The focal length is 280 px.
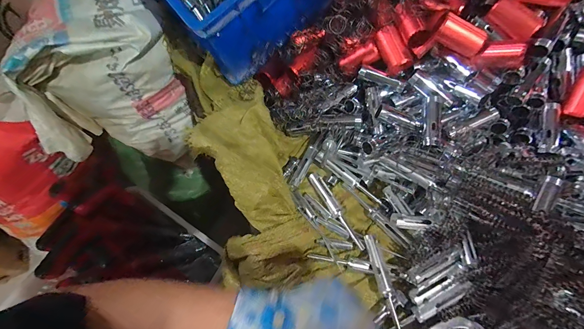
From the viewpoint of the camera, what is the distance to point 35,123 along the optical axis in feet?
1.59

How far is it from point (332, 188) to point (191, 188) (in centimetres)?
57.1

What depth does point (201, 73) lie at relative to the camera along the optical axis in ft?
1.62

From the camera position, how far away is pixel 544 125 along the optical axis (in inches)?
14.65

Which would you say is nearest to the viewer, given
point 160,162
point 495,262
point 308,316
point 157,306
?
point 308,316

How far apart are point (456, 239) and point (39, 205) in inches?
34.52

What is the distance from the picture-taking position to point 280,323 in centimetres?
22.7

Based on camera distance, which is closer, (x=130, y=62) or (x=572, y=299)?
(x=572, y=299)

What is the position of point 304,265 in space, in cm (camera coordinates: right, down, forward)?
(1.7, 13.5, 36.9)

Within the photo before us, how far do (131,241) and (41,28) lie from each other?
441 millimetres

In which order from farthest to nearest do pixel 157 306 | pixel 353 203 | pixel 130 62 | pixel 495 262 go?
pixel 130 62
pixel 353 203
pixel 495 262
pixel 157 306

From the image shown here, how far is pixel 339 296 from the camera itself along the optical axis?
0.24m

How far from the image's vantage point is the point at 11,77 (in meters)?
0.41

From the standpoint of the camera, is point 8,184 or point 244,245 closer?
point 244,245

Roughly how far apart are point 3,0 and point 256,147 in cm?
56.7

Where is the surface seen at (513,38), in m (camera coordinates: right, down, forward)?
(0.284, -0.162, 0.354)

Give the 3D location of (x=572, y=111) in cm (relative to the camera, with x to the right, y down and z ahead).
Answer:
(36.5, -6.8, 35.8)

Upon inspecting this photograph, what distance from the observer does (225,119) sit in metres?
0.43

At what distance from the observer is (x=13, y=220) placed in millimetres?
671

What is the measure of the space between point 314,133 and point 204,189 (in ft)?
1.76

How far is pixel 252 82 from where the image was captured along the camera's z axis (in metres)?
0.48

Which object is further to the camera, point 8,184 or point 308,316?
point 8,184

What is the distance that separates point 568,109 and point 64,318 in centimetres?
63.5
